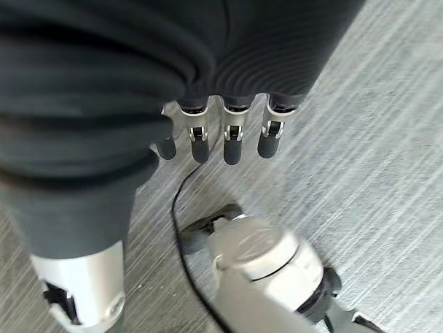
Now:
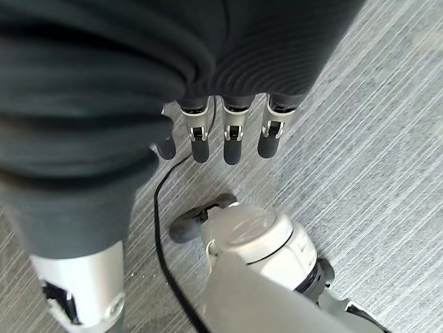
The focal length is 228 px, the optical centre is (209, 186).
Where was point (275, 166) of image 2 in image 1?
[279, 176]
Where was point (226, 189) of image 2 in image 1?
[231, 200]
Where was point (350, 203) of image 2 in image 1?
[355, 212]
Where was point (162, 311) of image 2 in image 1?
[170, 323]
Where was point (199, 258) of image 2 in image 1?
[206, 269]
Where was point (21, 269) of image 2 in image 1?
[30, 282]
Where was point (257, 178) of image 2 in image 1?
[262, 188]
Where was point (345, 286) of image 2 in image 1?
[352, 295]
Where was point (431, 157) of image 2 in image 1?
[434, 165]
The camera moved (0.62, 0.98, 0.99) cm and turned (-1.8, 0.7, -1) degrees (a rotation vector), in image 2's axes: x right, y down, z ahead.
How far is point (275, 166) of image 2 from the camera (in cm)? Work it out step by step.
Match in image 1: (279, 176)
Lens distortion: small
Corrected for the turn = (279, 176) rotated by (1.8, -0.7, 1) degrees = (276, 170)
Shift in y = 170 - 166 = 4 px, too small to triangulate
Depth ≈ 54.9 cm
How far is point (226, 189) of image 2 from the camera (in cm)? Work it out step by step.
Match in image 1: (231, 200)
Lens distortion: small
Corrected for the turn = (231, 200) rotated by (1.8, -0.7, 1) degrees = (228, 193)
Shift in y = 193 - 189 = 4 px, too small to triangulate
Depth ≈ 55.8 cm
